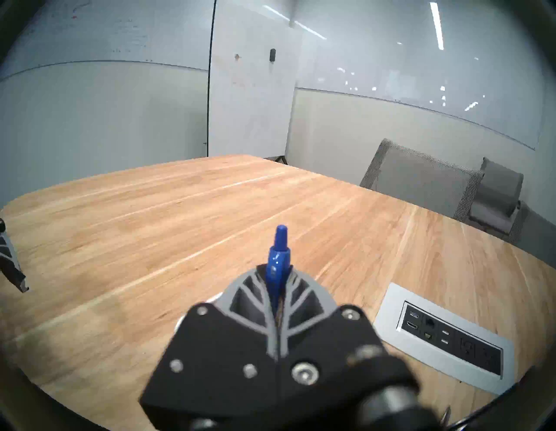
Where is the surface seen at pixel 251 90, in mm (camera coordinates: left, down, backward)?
(236, -1186, -2028)

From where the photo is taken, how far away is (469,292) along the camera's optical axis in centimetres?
32.5

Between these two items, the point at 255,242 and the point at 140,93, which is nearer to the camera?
the point at 255,242

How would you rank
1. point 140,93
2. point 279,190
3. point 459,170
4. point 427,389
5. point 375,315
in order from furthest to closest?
point 140,93, point 459,170, point 279,190, point 375,315, point 427,389

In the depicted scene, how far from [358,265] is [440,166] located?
691mm

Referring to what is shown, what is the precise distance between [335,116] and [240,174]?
2129mm

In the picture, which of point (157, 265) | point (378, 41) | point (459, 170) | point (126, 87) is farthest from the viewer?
point (378, 41)

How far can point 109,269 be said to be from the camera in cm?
27.6

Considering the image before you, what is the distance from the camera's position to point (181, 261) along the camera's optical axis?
12.51 inches

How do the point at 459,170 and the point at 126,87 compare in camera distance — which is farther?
the point at 126,87

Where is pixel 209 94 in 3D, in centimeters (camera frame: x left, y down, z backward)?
(55.9, -98.2, -171.9)

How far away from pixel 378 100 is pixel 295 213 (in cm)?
221.1

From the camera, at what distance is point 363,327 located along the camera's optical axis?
6.8 centimetres

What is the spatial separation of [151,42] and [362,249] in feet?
6.70

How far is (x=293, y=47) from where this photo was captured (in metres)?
2.17

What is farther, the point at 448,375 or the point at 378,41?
the point at 378,41

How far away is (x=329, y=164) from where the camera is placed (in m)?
2.63

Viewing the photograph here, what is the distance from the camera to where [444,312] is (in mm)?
283

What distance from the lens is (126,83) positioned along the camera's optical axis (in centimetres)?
139.5

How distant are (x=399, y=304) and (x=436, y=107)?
2.30 metres

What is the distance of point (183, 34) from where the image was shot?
1537mm

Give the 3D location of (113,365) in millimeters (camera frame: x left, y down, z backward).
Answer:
(161, 155, -167)

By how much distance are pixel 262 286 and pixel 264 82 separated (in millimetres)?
2428
